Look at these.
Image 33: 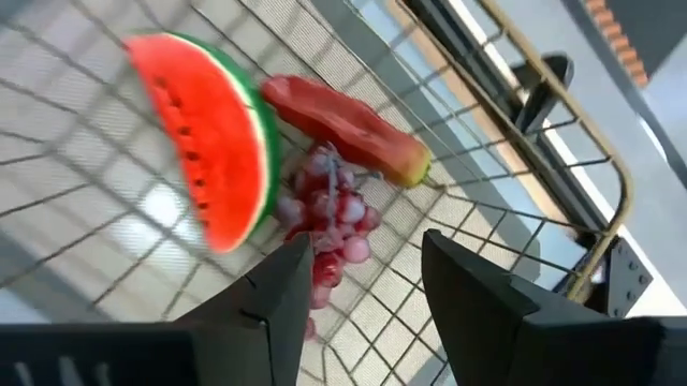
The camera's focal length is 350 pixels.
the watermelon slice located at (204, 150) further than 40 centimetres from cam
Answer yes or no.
no

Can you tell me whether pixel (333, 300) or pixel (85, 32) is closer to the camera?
pixel (85, 32)

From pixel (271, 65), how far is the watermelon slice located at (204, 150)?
roughly 8 centimetres

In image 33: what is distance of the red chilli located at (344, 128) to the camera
roughly 23 centimetres

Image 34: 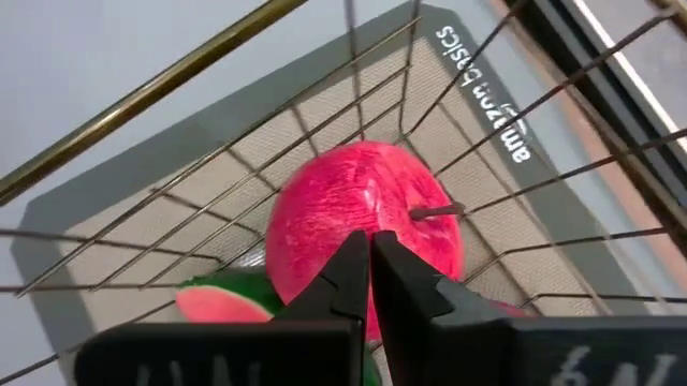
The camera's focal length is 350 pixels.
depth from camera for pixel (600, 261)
roughly 19 centimetres

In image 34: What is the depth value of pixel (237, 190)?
roughly 20 centimetres

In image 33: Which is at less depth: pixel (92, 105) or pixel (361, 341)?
pixel (92, 105)

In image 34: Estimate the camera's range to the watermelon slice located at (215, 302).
roughly 17 centimetres

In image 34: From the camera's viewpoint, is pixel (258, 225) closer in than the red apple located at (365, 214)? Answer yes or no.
no

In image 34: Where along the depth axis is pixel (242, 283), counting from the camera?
roughly 18 centimetres

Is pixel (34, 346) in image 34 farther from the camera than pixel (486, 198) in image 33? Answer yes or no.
no

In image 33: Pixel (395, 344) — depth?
roughly 30 centimetres

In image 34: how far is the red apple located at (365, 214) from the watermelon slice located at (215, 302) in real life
roughly 10 centimetres

